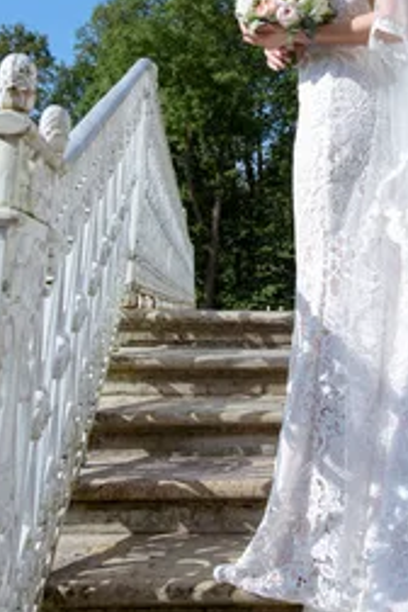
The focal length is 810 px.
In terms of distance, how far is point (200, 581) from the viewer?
7.56ft

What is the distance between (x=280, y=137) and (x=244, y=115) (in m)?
2.69

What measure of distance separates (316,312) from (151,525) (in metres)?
0.95

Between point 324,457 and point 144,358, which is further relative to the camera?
point 144,358

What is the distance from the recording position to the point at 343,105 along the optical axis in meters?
2.29

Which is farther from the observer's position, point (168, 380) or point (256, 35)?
point (168, 380)

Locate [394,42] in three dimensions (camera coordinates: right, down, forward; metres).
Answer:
(0.53, -0.73, 2.13)

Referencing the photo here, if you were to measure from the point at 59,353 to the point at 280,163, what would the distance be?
102 ft

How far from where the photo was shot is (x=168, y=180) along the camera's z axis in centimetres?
635

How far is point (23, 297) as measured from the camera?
1.80 m

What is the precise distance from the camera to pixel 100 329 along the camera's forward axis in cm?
334

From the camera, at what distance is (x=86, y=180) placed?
2.59m

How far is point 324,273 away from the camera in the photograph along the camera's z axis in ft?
7.47

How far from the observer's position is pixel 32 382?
1.99 m

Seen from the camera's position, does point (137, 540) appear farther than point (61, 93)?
No

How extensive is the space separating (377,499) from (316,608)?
0.32 m

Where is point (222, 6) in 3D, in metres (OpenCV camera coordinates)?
(0.65, -11.77, 30.70)

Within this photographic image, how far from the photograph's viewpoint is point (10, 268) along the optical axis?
170cm

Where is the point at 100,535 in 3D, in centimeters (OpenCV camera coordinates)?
(-31, 70, 274)

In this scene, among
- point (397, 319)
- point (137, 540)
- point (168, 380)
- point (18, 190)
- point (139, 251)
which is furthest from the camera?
point (139, 251)

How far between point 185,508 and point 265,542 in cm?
51

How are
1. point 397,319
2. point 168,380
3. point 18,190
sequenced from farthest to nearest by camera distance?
point 168,380, point 397,319, point 18,190

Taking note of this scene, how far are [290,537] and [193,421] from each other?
942 millimetres
